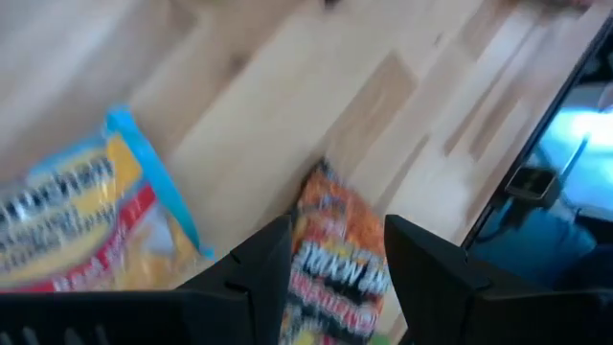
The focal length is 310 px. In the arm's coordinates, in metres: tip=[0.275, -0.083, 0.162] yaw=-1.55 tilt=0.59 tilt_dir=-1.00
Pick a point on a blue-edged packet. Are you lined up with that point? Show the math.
Blue-edged packet: pixel (86, 220)
Where the gripper would land: (223, 189)
Error right in the picture ≈ -0.087 m
Error up in the picture ≈ -0.011 m
Picture right, in the arm's axes = (cos(yaw), sin(yaw)) = (cos(-1.55), sin(-1.55)) = (0.021, -1.000)
Picture up, in the arm's axes = (-sin(yaw), cos(yaw)) = (1.000, 0.021)
Move = error right · picture right + error up · picture up = -0.087 · (0.021, -1.000) + (-0.011) · (1.000, 0.021) = (-0.013, 0.087) m
New position = tip + move = (0.275, -0.083) + (-0.013, 0.087) = (0.262, 0.004) m
Length of the move = √((-0.013)² + 0.087²) = 0.088 m
Lined up (within 0.02 m)? 0.088 ≥ 0.02, so no
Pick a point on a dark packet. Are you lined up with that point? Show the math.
Dark packet: pixel (340, 258)
Where the gripper would land: (223, 189)
Error right in the picture ≈ 0.089 m
Error up in the picture ≈ -0.060 m
Picture right, in the arm's axes = (cos(yaw), sin(yaw)) = (cos(-1.55), sin(-1.55)) = (0.021, -1.000)
Picture up, in the arm's axes = (-sin(yaw), cos(yaw)) = (1.000, 0.021)
Move = error right · picture right + error up · picture up = 0.089 · (0.021, -1.000) + (-0.060) · (1.000, 0.021) = (-0.058, -0.090) m
New position = tip + move = (0.275, -0.083) + (-0.058, -0.090) = (0.217, -0.173) m
Length of the move = √((-0.058)² + (-0.090)²) = 0.107 m
Lined up (within 0.02 m)? 0.107 ≥ 0.02, so no
